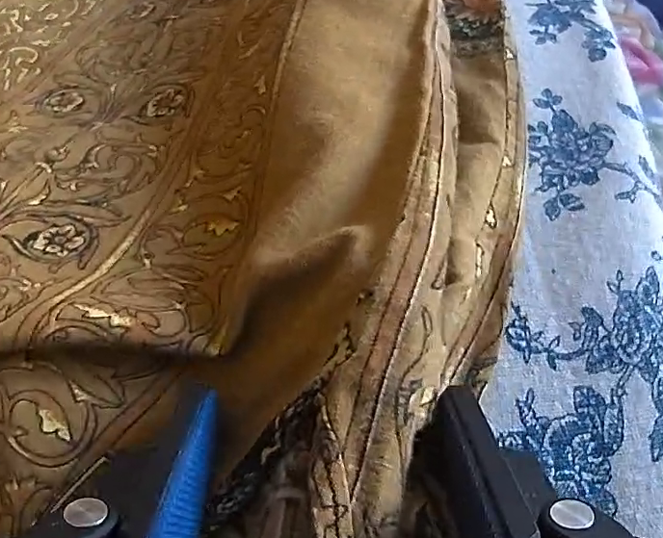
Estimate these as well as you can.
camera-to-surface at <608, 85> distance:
0.190 m
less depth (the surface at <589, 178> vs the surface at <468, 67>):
The surface at <589, 178>
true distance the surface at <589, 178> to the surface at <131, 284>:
0.131 m
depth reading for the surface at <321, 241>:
0.125 m
